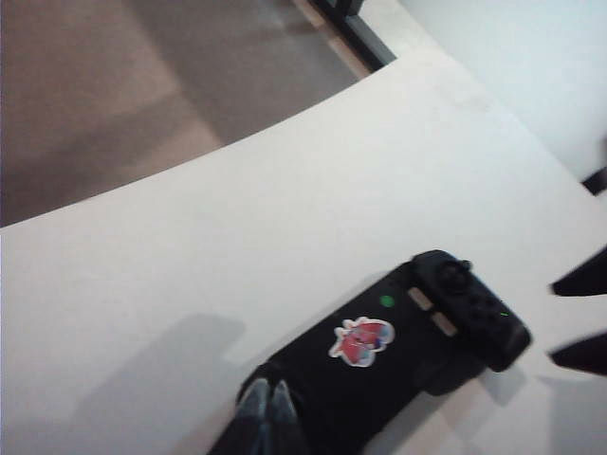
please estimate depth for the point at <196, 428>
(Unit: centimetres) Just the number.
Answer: 28.0
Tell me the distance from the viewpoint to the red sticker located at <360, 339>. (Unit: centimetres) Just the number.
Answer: 30.9
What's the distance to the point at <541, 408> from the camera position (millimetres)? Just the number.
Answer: 352
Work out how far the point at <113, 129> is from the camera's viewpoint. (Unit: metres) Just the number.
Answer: 1.223
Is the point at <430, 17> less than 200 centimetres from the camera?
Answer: yep
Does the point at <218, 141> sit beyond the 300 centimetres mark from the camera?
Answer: nope
